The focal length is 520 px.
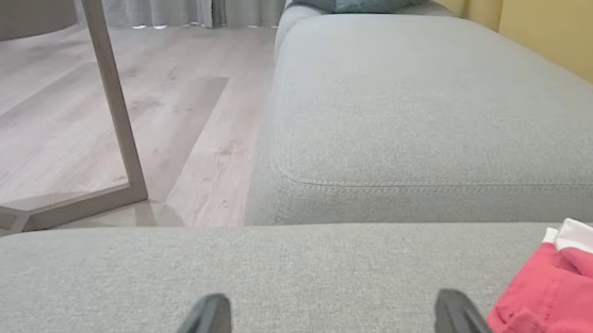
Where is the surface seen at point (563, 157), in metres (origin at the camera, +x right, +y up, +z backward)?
(0.296, 0.011, -0.568)

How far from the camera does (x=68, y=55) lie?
285.2 centimetres

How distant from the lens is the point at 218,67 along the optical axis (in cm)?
260.1

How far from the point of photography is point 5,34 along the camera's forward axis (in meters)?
0.87

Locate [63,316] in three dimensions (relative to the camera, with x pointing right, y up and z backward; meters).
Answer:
(-0.132, -0.085, -0.291)

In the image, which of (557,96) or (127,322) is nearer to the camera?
(127,322)

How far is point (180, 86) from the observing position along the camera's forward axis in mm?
2260

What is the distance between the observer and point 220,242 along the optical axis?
0.37 meters

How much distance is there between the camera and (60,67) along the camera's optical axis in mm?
2585

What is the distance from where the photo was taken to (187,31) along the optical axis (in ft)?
11.44

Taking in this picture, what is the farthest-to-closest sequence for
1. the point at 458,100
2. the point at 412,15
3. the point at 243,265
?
the point at 412,15 > the point at 458,100 > the point at 243,265

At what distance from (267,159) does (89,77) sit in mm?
2017

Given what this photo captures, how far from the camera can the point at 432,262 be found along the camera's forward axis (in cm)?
32.8

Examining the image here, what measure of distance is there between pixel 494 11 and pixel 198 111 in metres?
1.03

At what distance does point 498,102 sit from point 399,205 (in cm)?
24.8

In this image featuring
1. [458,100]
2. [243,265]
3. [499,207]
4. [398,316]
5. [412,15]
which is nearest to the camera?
[398,316]

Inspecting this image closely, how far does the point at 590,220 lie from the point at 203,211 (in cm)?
87.5

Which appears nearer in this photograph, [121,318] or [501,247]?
[121,318]

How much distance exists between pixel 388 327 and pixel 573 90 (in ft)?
2.21

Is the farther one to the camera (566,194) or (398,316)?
(566,194)

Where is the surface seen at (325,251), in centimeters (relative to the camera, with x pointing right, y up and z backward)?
(2.0, -5.8, -35.2)

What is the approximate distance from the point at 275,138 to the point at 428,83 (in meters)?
0.25

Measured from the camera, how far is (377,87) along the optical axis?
2.494 feet
